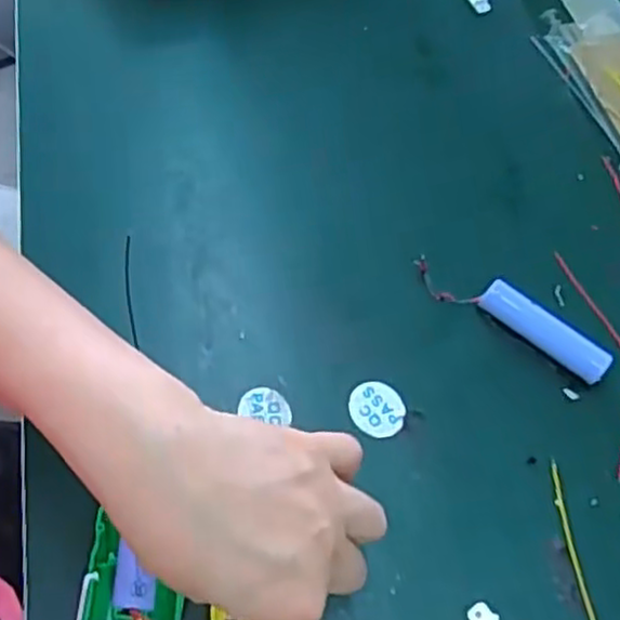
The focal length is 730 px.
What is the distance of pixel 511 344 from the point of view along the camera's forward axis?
0.424 meters

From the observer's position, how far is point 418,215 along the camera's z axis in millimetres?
451

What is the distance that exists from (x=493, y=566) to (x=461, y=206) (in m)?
0.192

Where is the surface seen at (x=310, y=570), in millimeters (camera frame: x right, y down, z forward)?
(-3, 87, 278)

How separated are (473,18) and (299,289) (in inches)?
10.54

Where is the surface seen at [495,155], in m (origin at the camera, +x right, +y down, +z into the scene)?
(0.113, -0.099, 0.468)

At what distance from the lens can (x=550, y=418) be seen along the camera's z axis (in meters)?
0.411

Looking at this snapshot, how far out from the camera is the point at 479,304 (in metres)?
0.425

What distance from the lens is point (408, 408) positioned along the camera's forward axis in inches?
15.87

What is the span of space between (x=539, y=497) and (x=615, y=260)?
147 mm

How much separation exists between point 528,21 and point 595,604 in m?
0.380

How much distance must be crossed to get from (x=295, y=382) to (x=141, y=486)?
0.144m

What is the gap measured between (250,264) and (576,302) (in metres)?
0.181

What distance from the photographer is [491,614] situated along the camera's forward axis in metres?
0.364

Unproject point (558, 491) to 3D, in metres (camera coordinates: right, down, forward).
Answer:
(0.114, 0.081, 0.395)

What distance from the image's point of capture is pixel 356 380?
0.403m

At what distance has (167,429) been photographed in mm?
265

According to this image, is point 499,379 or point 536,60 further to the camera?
point 536,60

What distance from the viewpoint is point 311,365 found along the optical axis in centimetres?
40.2
